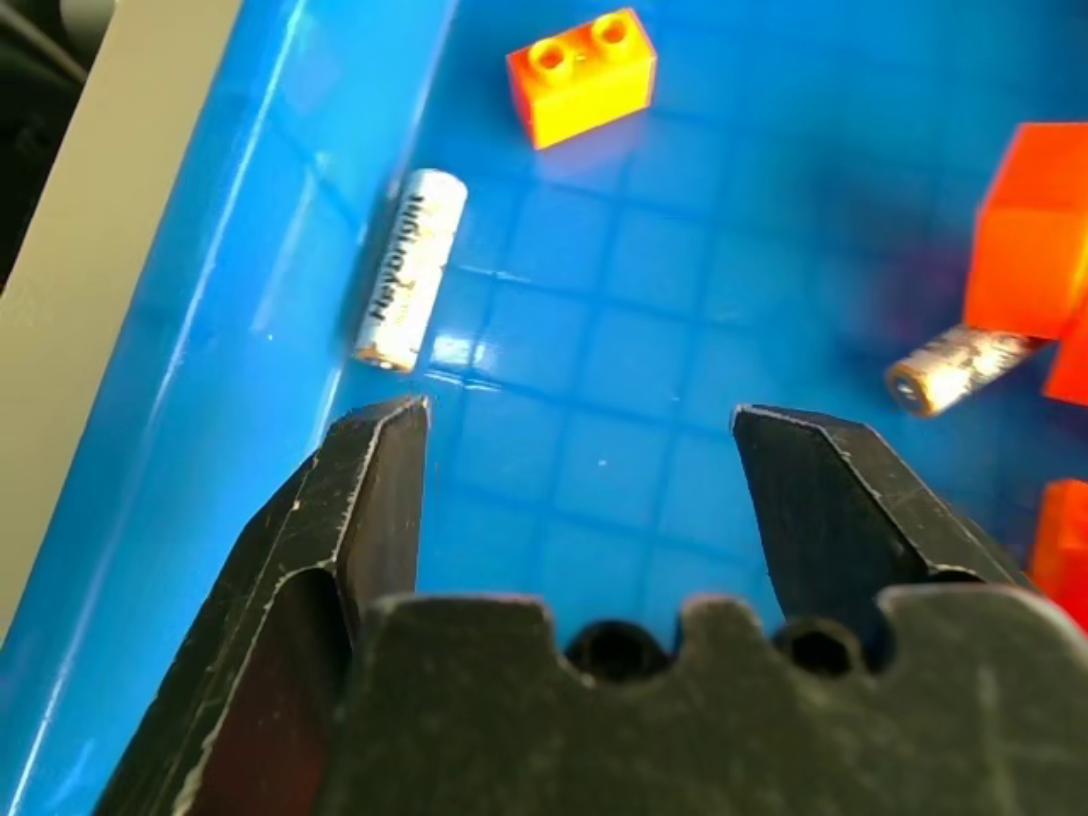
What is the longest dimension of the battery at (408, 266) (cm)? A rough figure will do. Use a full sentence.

The overall length of the battery at (408, 266) works out to 5 centimetres.

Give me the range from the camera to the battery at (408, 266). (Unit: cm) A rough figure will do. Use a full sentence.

Along the camera's viewing axis, the battery at (408, 266) is 15 centimetres out.

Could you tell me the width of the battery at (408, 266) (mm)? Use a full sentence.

The battery at (408, 266) is approximately 13 millimetres in width.

